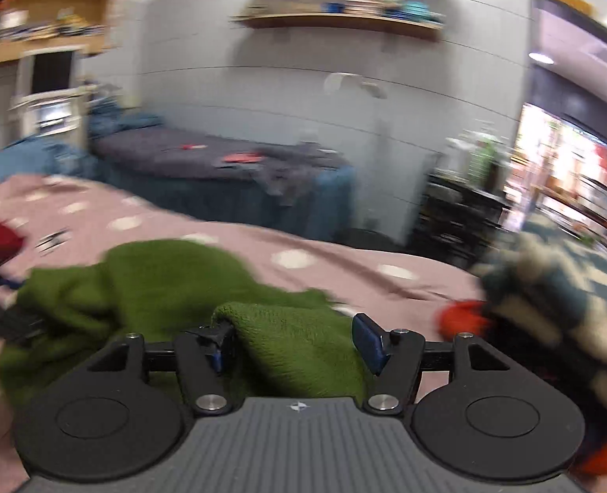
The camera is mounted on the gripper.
Input: Estimate how far from the lens the spot at (x=385, y=249) is.
Output: About 121 centimeters.
Input: How far does the camera sit from the spot at (x=129, y=111)?
Output: Looks like 206 centimeters.
Input: Which one is farther, camera-wise: the spot at (x=331, y=53) or the spot at (x=270, y=97)?
Output: The spot at (x=270, y=97).
Input: How much farther into the scene does the spot at (x=467, y=267) lie than the spot at (x=289, y=247)?
Output: Around 39 centimeters deeper.
Input: Tell me the distance from the viewpoint to the spot at (x=510, y=329).
Output: 16 centimeters from the camera.
